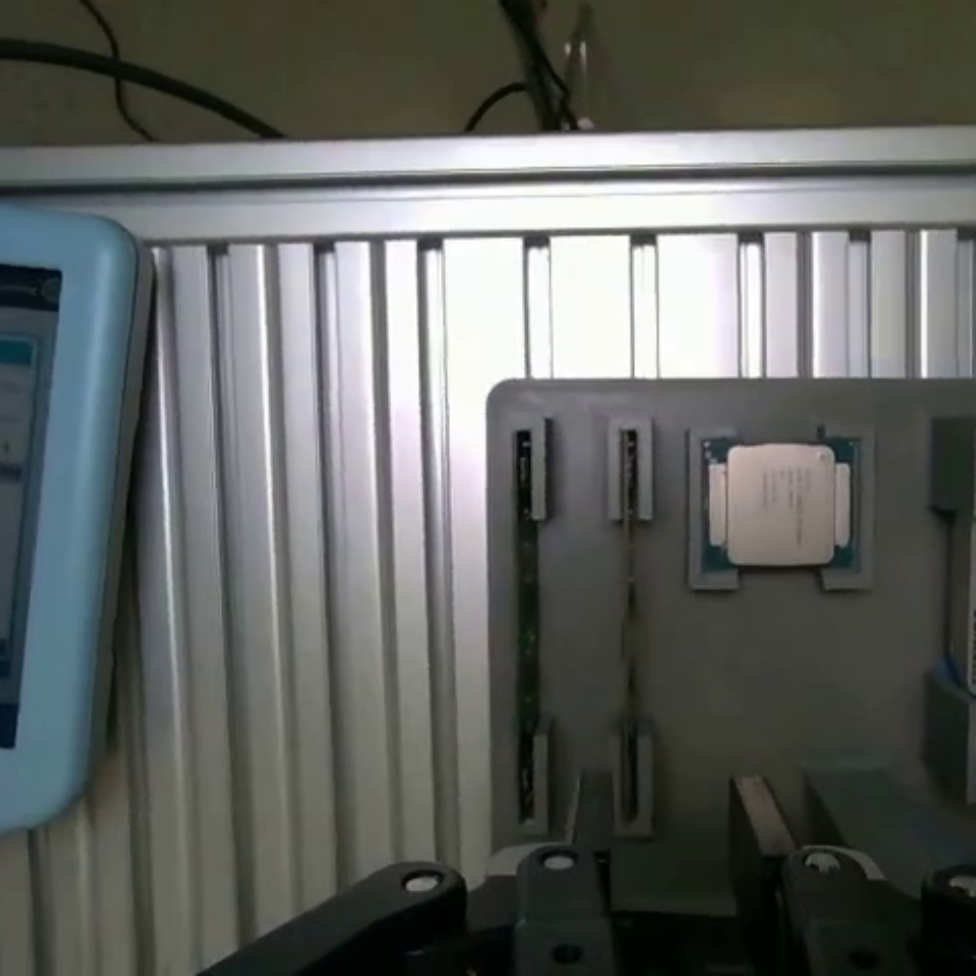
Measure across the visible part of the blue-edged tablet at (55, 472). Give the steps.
Actual span ≈ 20.0 cm
Opposite edges: (55, 214), (55, 814)
Span in pixels = 814 − 214 = 600 px
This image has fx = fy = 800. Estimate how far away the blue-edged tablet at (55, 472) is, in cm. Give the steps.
Distance = focal length × actual span ÷ span in pixels = 800 × 20.0 ÷ 600 = 26.7 cm
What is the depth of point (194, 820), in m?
0.301
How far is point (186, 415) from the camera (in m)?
0.297
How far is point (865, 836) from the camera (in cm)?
23.8
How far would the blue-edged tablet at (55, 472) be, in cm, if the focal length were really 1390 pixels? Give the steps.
Distance = focal length × actual span ÷ span in pixels = 1390 × 20.0 ÷ 600 = 46.3 cm
